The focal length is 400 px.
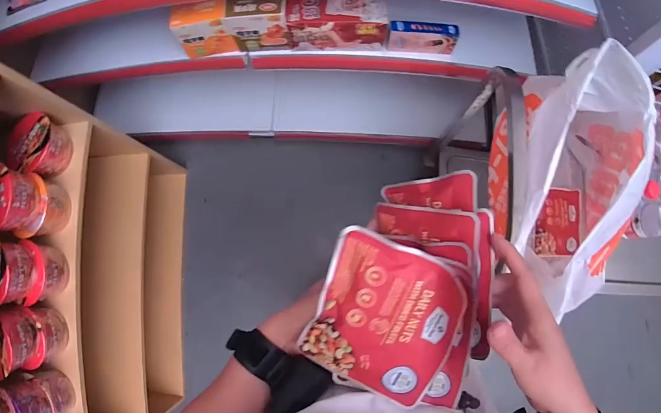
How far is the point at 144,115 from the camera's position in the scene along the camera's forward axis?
51.27 inches

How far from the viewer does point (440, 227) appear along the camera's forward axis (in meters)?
0.330

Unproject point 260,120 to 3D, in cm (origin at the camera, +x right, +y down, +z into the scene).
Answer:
(-22.3, -27.7, 125.1)

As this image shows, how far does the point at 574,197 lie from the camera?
25.72 inches

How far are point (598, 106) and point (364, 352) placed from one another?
1.760 ft

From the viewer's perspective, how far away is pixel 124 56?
2.825 ft

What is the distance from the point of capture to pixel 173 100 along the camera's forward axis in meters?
1.270

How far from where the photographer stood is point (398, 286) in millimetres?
289

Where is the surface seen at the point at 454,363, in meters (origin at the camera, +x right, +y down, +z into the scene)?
(0.103, 0.126, 0.296)

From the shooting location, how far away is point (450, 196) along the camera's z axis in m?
0.341

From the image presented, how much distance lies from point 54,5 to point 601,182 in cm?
114.8

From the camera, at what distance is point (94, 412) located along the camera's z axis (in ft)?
2.878

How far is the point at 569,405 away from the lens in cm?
24.8

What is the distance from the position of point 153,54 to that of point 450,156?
0.867 meters

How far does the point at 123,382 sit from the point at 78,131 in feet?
2.263

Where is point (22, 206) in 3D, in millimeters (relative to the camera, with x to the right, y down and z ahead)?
(-557, -12, 566)
